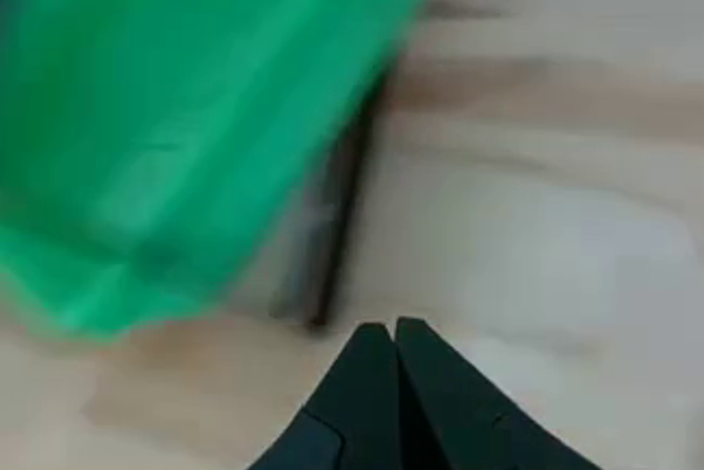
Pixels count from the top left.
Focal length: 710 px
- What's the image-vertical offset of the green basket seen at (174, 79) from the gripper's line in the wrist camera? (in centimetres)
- Up: 1.7 cm
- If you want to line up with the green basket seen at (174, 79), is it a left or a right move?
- Left
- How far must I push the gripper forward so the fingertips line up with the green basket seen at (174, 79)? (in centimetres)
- 17.9 cm
